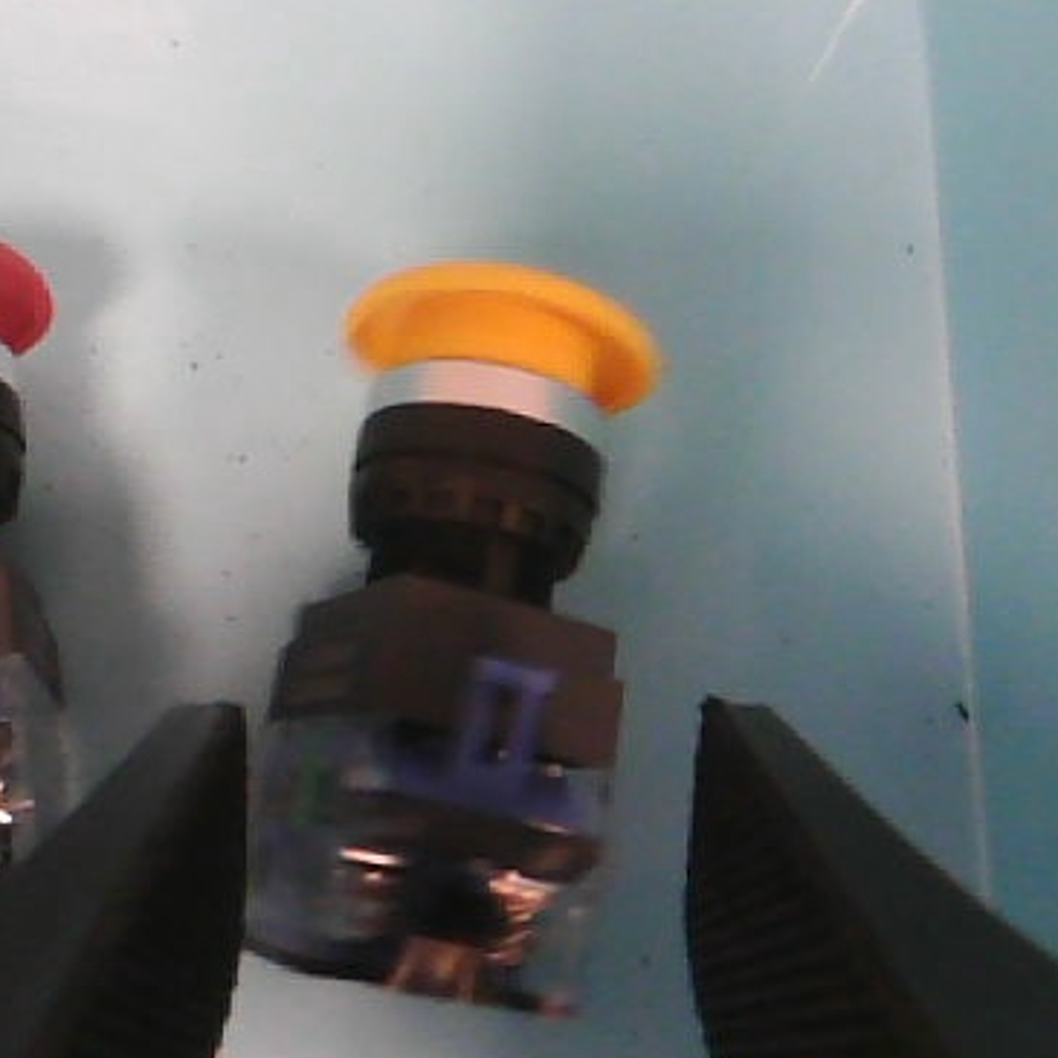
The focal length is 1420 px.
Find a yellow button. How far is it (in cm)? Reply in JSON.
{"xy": [497, 311], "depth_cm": 17.0}
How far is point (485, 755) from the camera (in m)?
0.149
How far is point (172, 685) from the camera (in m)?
0.188
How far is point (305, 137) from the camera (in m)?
0.221
